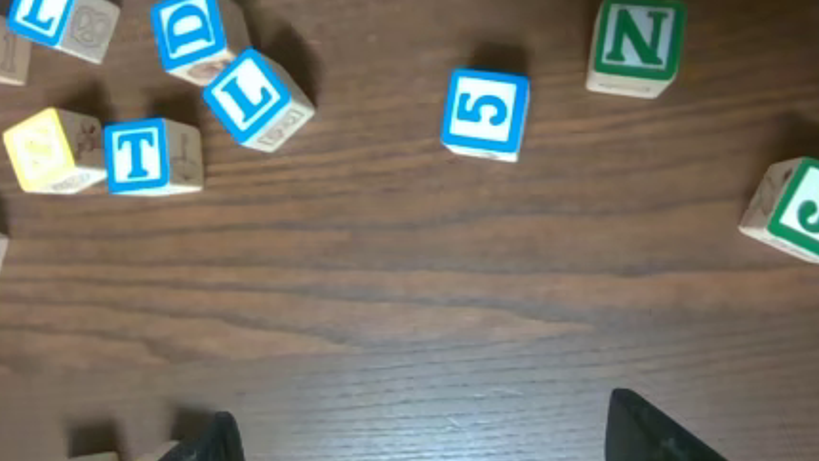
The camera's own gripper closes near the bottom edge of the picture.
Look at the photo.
Input: How far is it from the fingertips to the yellow-faced wooden cube seen at column 56, row 145? Use inches. Roughly is fine. Just the number.
Output: 10
